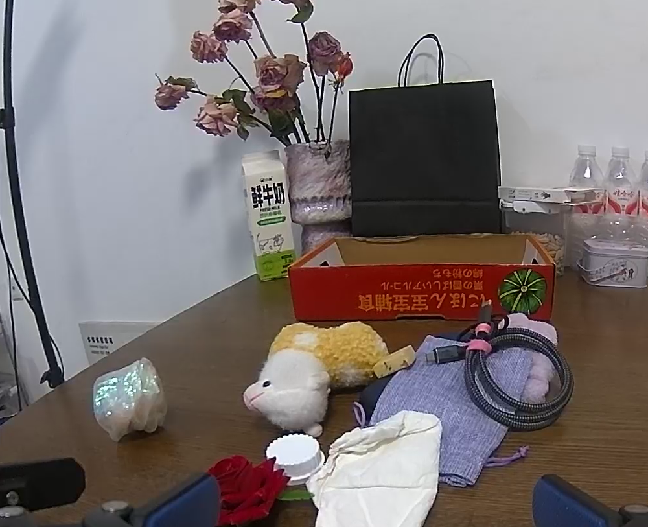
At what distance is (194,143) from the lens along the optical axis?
43.17 inches

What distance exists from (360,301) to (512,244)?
1.012ft

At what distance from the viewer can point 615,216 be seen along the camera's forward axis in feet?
2.38

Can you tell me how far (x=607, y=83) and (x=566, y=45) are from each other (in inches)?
3.92

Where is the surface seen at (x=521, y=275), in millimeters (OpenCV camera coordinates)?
(231, 8, 536)

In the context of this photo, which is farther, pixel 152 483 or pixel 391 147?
pixel 391 147

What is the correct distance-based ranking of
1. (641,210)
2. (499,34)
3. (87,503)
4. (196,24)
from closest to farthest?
(87,503)
(641,210)
(499,34)
(196,24)

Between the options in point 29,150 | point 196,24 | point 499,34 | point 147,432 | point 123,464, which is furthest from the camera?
point 29,150

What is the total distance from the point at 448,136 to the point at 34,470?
74.4 cm

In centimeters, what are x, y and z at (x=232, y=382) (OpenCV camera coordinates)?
(-9.4, 11.7, 47.3)

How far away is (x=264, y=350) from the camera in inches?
21.41

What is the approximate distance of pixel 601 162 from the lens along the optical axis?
2.490 ft

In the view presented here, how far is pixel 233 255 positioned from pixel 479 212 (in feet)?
1.93

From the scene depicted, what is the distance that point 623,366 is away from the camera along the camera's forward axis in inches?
15.79

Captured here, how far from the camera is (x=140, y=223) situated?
1.22 m

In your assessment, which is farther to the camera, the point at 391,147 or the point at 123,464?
the point at 391,147

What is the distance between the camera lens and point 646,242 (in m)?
0.71

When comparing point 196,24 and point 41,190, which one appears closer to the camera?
point 196,24

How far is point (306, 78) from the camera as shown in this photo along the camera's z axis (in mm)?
958

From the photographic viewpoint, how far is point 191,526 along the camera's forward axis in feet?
0.34

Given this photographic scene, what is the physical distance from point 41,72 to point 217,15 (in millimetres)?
707

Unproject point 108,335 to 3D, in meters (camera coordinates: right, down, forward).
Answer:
(-0.661, 0.191, 1.360)

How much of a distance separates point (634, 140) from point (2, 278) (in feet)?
6.54
